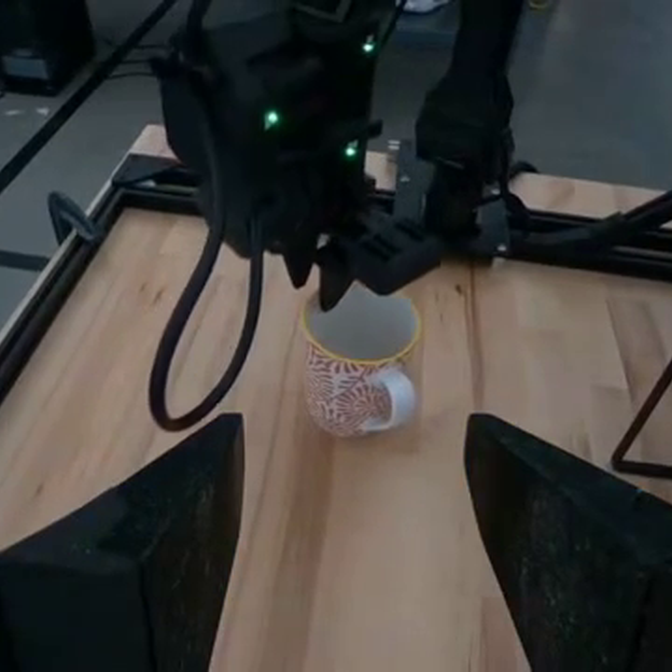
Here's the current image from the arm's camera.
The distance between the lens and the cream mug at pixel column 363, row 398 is 43 centimeters.
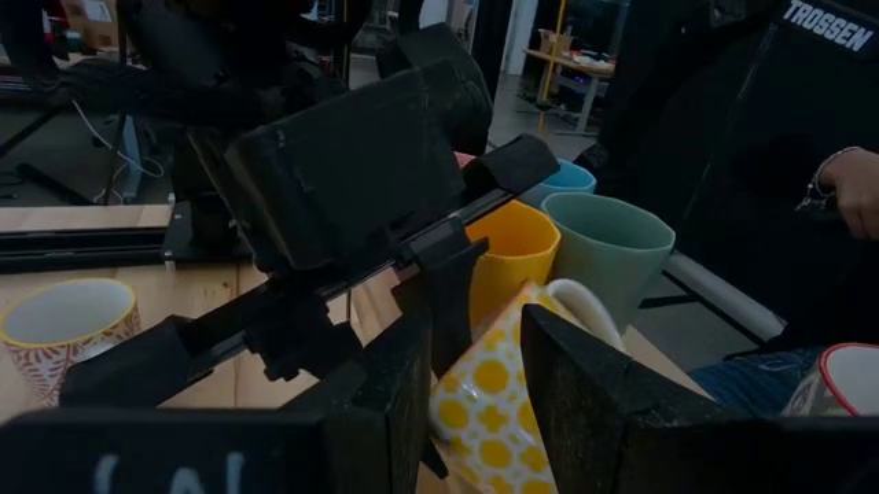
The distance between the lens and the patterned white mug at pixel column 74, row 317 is 36 centimeters.
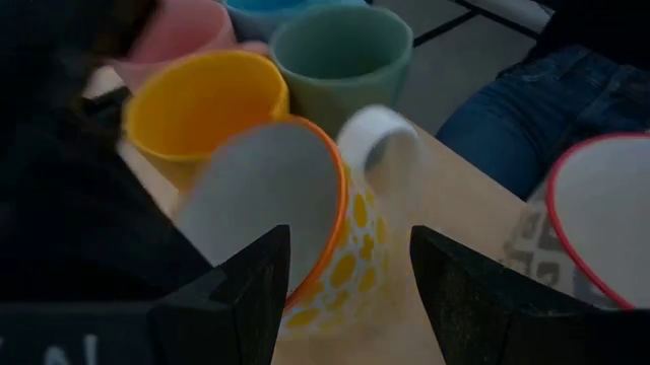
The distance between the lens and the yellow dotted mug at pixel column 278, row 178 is 16 centimeters.
